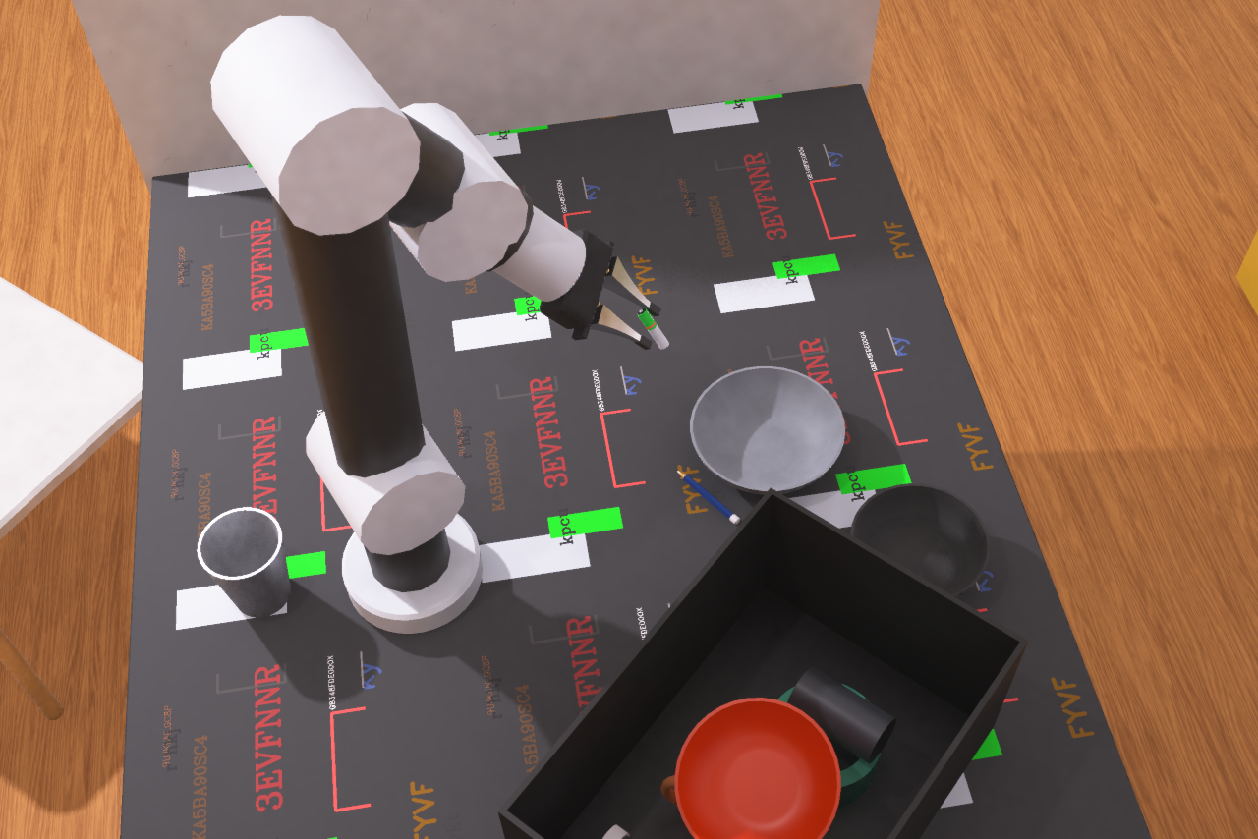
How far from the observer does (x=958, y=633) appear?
4.187 ft

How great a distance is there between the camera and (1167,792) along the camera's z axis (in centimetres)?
222.5

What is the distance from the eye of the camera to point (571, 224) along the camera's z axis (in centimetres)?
176.0

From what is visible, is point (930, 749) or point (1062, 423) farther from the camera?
point (1062, 423)

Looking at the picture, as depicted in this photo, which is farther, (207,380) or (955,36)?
(955,36)

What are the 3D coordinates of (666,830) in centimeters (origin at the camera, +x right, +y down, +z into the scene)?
(3.4, 36.8, 130.7)

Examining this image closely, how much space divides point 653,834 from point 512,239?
0.54 m

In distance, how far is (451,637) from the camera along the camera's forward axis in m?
1.43

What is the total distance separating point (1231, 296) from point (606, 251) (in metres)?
1.88

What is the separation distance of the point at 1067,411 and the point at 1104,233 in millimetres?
464

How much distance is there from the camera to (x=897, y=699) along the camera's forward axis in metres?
1.38

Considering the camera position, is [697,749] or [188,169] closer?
[697,749]

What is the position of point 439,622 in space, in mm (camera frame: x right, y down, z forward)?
(-185, 198, 1429)

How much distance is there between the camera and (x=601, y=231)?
1.75 metres

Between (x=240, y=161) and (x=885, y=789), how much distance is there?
110.0 cm

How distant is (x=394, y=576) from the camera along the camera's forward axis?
1400mm

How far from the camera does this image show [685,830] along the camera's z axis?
1.31m
